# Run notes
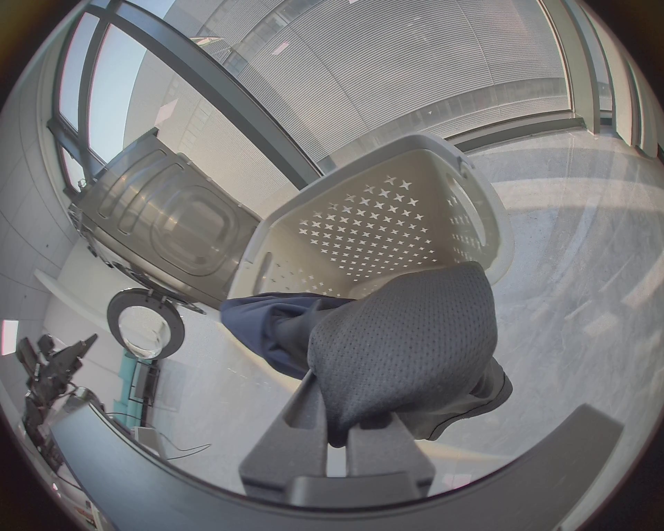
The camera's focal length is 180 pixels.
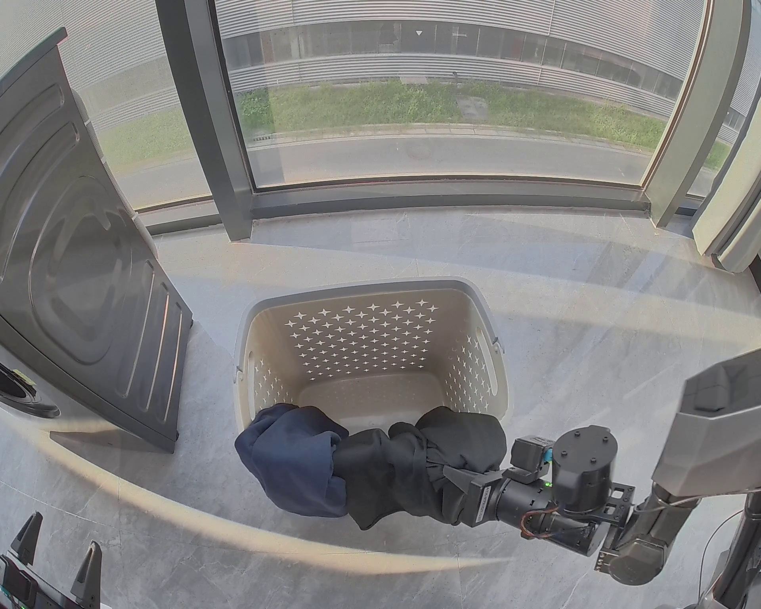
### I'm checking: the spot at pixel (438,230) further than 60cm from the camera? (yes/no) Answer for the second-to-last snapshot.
No

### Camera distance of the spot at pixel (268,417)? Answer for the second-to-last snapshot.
~50.2cm

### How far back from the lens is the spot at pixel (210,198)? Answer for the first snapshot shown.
~54.0cm

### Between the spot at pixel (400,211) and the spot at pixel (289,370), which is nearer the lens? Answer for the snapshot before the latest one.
The spot at pixel (289,370)

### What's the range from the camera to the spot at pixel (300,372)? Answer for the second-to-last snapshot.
~22.8cm

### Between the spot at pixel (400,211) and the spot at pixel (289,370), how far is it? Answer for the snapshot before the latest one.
~32.7cm

